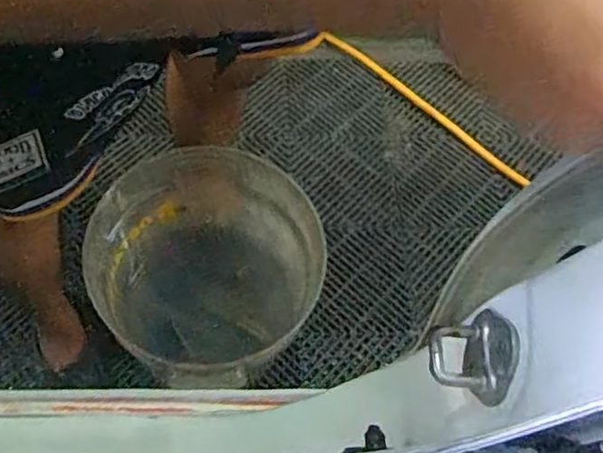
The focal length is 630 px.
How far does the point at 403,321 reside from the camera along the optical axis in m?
1.083

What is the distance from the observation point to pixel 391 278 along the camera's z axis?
1.122 m

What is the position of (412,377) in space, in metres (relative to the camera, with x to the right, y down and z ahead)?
(0.077, 0.106, 0.459)

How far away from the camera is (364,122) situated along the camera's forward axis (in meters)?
1.280

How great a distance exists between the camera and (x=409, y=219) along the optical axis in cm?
118.4

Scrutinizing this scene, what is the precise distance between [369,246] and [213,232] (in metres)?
0.294

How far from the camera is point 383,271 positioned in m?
1.127

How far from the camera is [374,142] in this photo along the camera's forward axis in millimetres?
1263

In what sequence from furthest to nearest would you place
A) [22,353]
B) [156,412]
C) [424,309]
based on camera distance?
[424,309] > [22,353] > [156,412]

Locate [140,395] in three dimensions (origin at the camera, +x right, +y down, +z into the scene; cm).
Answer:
(-18.4, 19.4, 71.8)

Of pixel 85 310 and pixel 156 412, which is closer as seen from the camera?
pixel 156 412

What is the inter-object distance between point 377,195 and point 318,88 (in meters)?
0.266

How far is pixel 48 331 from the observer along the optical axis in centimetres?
95.6

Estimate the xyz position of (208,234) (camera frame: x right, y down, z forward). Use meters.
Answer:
(-0.151, 0.012, 1.017)

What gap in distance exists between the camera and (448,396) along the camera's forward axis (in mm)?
401

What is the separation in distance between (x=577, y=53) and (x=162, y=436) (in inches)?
22.23

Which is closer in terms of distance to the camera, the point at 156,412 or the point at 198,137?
the point at 156,412

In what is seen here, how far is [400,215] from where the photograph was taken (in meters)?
1.187

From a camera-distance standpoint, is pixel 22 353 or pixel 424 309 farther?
pixel 424 309

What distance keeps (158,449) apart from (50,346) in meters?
0.389

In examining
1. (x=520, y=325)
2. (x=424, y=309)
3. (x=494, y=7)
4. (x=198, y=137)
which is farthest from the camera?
(x=424, y=309)

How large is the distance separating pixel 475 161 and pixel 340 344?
1.516 feet

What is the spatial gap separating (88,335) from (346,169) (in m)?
0.567
